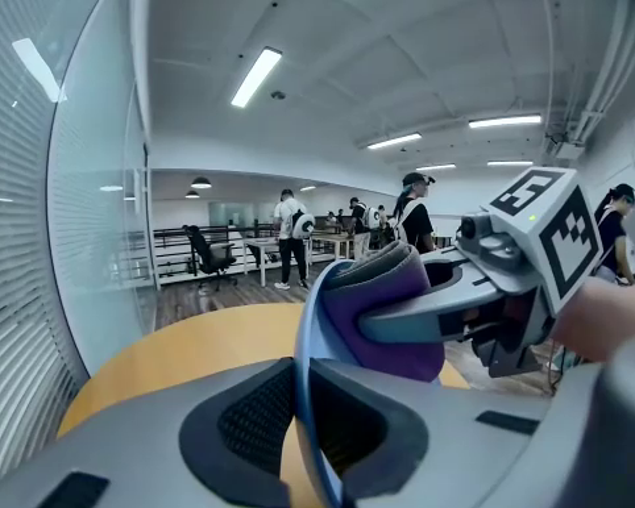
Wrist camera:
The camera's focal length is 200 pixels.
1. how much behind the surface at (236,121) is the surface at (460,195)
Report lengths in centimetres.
approximately 240 cm
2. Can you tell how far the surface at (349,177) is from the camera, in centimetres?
approximately 543 cm
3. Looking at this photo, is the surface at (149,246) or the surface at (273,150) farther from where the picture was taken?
the surface at (273,150)
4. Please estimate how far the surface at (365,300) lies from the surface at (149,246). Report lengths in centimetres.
approximately 355 cm
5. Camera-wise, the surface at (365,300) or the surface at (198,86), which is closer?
the surface at (365,300)
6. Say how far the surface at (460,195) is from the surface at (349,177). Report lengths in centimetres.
approximately 369 cm
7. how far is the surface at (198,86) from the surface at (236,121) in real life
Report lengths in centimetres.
approximately 100 cm
